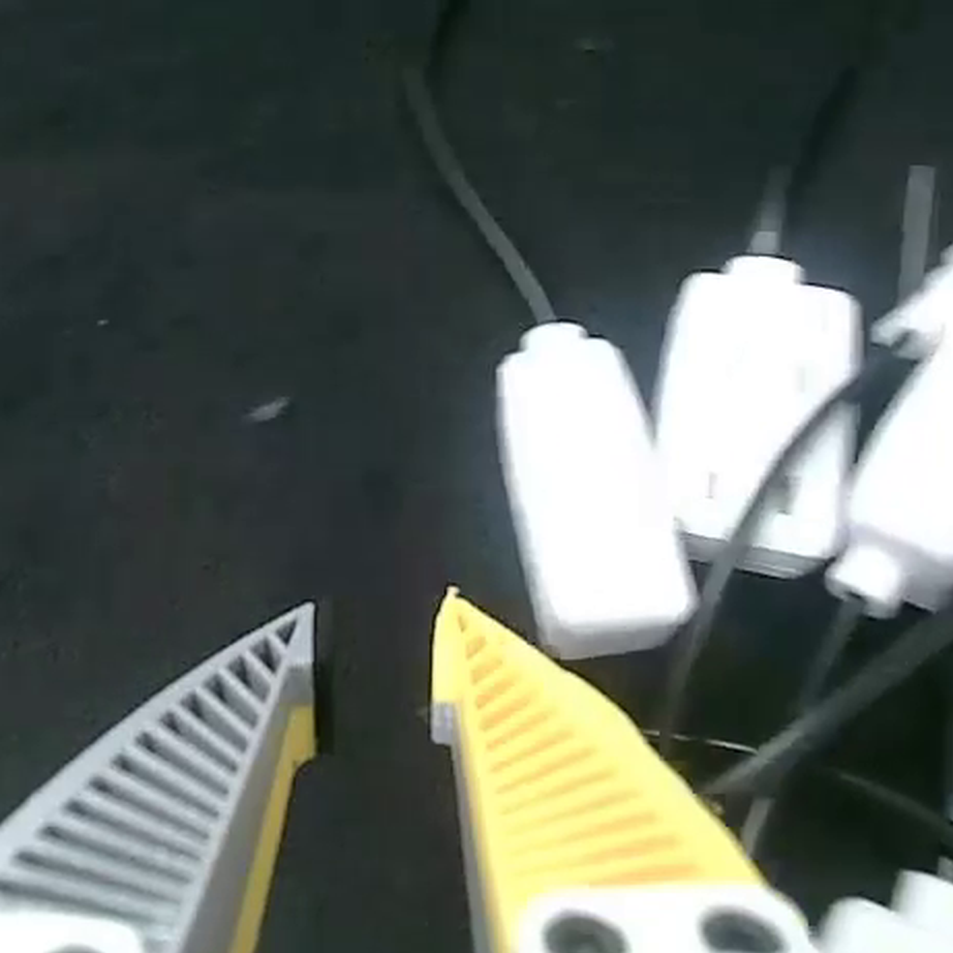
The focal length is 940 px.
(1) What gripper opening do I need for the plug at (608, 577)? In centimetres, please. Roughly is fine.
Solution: To fit around the plug at (608, 577), the fingers should spread 2cm.
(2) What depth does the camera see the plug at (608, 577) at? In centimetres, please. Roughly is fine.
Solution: From where the picture was taken, the plug at (608, 577) is about 14cm away.
